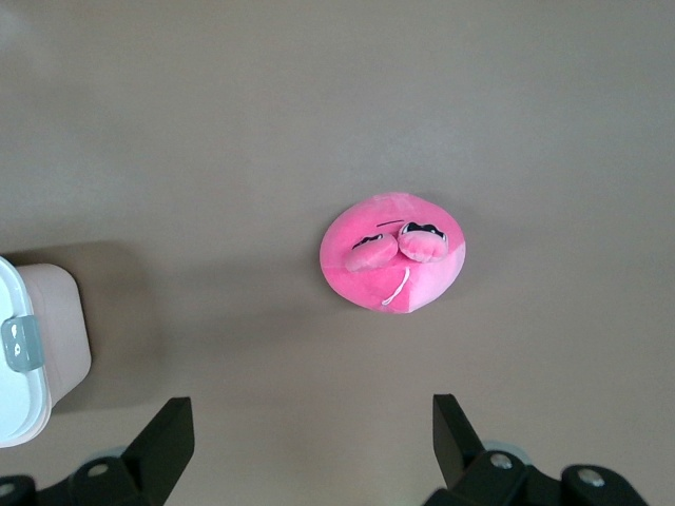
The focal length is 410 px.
estimated depth of pixel (x=267, y=322): 631 millimetres
pixel (x=69, y=350) z-depth: 572 millimetres
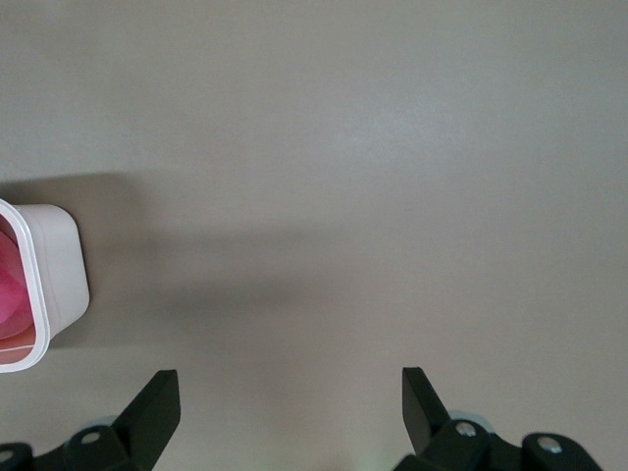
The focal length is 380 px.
estimated depth of pixel (x=197, y=247): 612 millimetres
pixel (x=125, y=352) z-depth: 651 millimetres
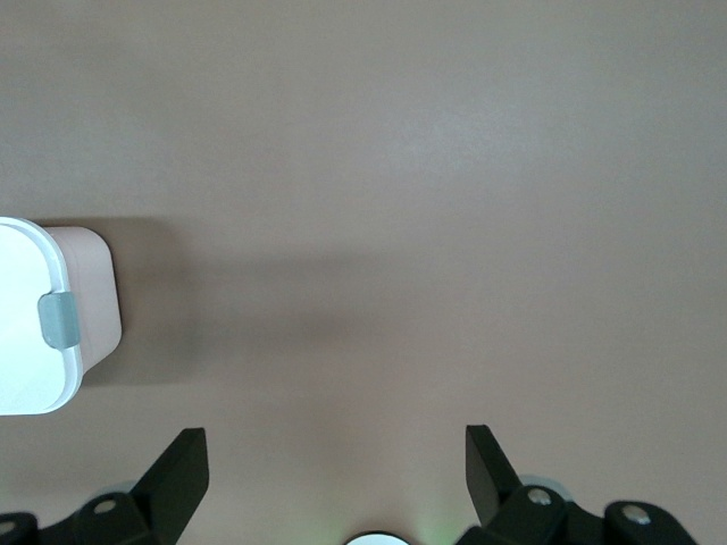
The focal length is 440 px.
estimated depth of pixel (x=370, y=253): 620 millimetres
pixel (x=291, y=206) z-depth: 614 millimetres
